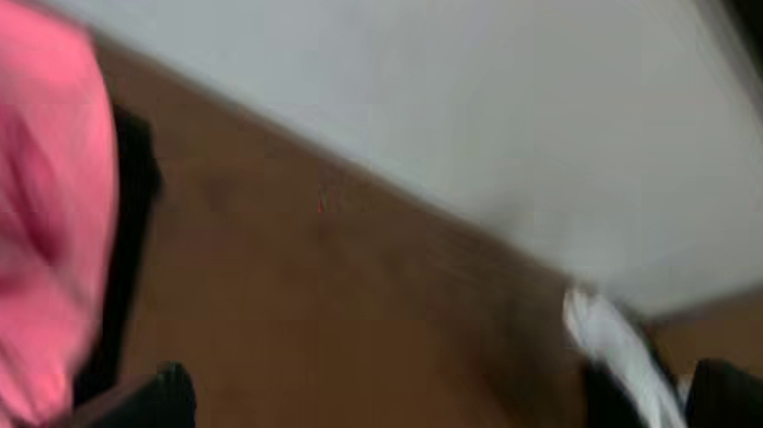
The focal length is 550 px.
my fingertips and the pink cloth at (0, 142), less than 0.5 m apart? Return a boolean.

true

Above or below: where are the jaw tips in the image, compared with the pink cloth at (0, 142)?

below

